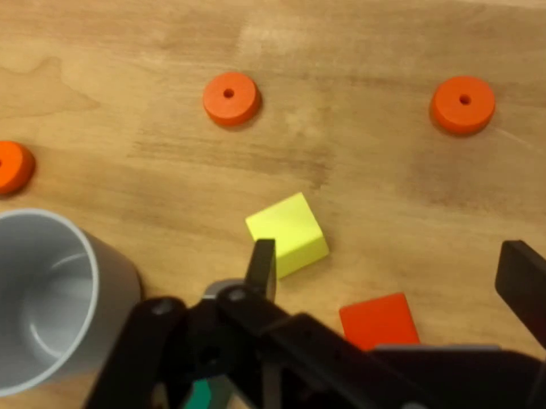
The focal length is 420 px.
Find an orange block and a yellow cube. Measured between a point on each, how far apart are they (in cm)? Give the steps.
Orange block: pixel (378, 324), depth ≈ 19.6 cm
Yellow cube: pixel (285, 223), depth ≈ 22.1 cm
Offset across the image ≈ 6.5 cm
Depth offset = 22.1 − 19.6 = 2.5 cm
Total distance = √(offset across the image² + depth offset²) = √(6.5² + 2.5²) = 7.0 cm
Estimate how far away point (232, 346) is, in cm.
11.4
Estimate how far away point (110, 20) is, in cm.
31.3
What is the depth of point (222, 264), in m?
0.248
